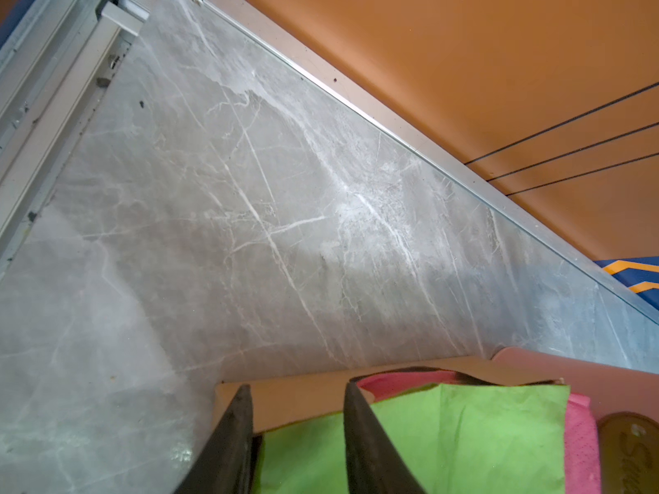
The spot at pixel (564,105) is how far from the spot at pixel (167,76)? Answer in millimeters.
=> 277 mm
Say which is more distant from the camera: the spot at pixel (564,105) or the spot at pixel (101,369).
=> The spot at pixel (564,105)
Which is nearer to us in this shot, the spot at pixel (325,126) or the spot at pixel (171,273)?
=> The spot at pixel (171,273)
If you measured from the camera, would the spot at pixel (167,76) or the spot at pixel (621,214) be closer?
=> The spot at pixel (167,76)
